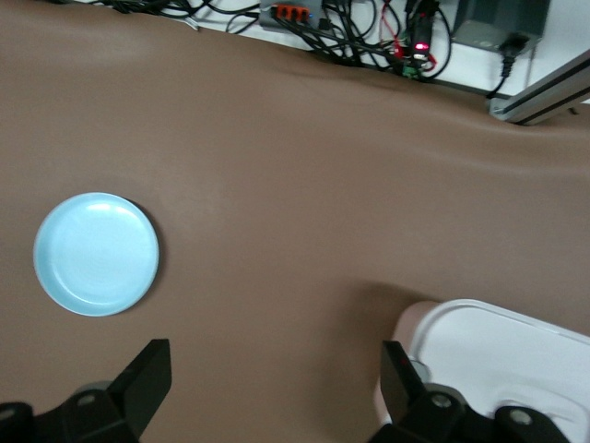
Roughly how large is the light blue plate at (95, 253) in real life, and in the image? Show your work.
Real size ≈ 18.5 cm
Edges: (33, 254), (158, 254)
Size in the image = 158 - 33 = 125 px
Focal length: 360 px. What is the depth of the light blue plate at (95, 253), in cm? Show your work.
Depth = focal length × real size / size in the image = 360 × 18.5 / 125 = 53.3 cm
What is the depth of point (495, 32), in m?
0.54
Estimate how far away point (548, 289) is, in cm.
55.2
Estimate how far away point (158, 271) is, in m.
0.55
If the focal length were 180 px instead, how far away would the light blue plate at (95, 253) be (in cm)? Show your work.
Depth = focal length × real size / size in the image = 180 × 18.5 / 125 = 26.6 cm
